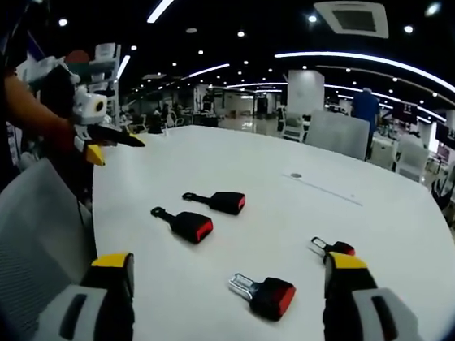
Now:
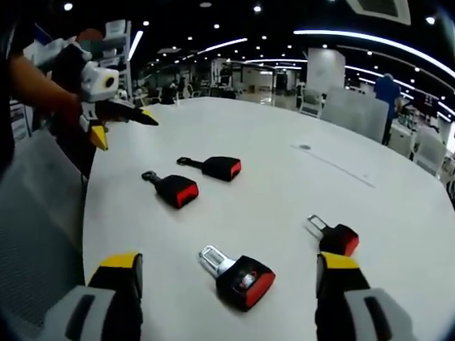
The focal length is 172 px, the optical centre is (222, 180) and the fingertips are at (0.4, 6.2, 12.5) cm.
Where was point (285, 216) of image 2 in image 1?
[291, 240]
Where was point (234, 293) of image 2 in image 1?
[267, 307]
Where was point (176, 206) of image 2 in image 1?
[194, 241]
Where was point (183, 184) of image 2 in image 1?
[199, 221]
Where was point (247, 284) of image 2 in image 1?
[277, 298]
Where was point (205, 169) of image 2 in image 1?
[212, 204]
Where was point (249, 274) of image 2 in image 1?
[277, 290]
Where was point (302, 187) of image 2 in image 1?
[300, 213]
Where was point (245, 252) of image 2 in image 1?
[268, 275]
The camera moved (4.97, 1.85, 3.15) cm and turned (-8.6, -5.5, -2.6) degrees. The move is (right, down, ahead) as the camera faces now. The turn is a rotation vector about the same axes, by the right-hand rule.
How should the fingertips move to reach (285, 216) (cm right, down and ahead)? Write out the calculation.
Match in image 1: (291, 240)
Lens distortion: too large to triangulate
Depth ≈ 24.9 cm
Right of the camera ≈ 9.7 cm
Down from the camera ≈ 5.6 cm
Offset = (right, down, depth) − fingertips = (9.7, 5.6, 24.9) − (0.4, 6.2, 12.5) = (9.3, -0.6, 12.4) cm
Between the fingers? no
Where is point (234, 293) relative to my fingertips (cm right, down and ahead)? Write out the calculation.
Match in image 1: (267, 307)
Lens distortion: too large to triangulate
Depth ≈ 13.3 cm
Right of the camera ≈ 1.1 cm
Down from the camera ≈ 10.4 cm
Offset = (right, down, depth) − fingertips = (1.1, 10.4, 13.3) − (0.4, 6.2, 12.5) = (0.7, 4.2, 0.8) cm
Between the fingers? no
